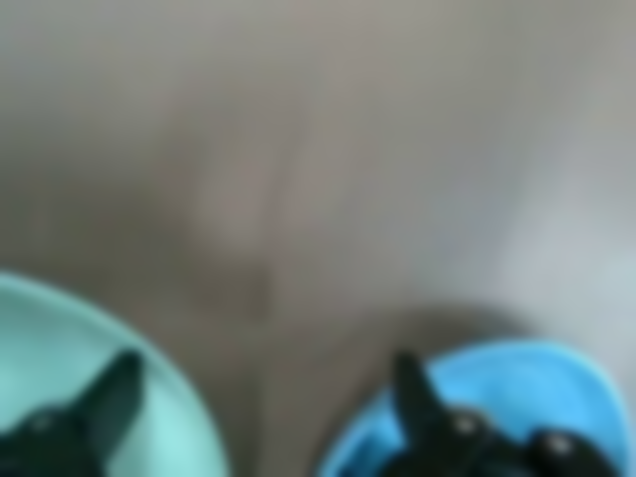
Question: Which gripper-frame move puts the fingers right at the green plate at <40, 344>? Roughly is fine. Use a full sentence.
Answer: The TCP reaches the green plate at <40, 344> after a tool-frame translation of 76 mm left, 11 mm up and 15 mm back.

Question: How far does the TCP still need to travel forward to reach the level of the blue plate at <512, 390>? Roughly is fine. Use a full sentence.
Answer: The axial distance from the jaws to the blue plate at <512, 390> is 42 mm.

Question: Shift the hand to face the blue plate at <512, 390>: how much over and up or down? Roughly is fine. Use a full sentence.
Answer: The sideways and vertical offset from the gripper's axis to the blue plate at <512, 390> is 112 mm right and 36 mm down.

